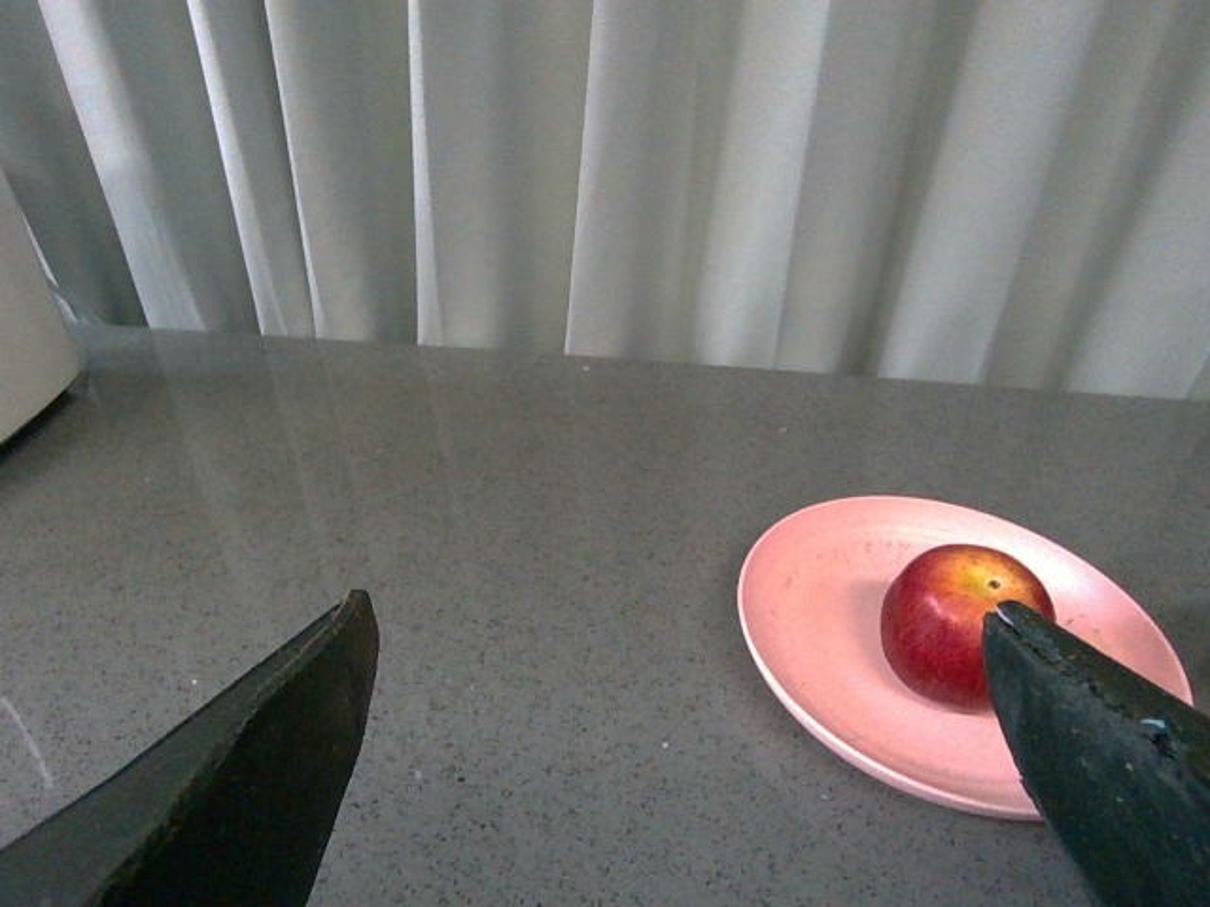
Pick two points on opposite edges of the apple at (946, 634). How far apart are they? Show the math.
Physical span ≈ 8.2 cm
Edges: (908, 687), (1007, 553)
Span in pixels = √((1007 - 908)² + (687 - 553)²) = 167 px
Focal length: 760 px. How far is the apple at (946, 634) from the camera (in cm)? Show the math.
Distance from the camera = focal length · physical span / span in pixels = 760 · 8.2 / 167 = 37.3 cm
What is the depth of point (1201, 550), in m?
0.501
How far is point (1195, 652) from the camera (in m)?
0.420
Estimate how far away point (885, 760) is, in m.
0.354
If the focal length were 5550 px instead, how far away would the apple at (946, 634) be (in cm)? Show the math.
Distance from the camera = focal length · physical span / span in pixels = 5550 · 8.2 / 167 = 272.5 cm
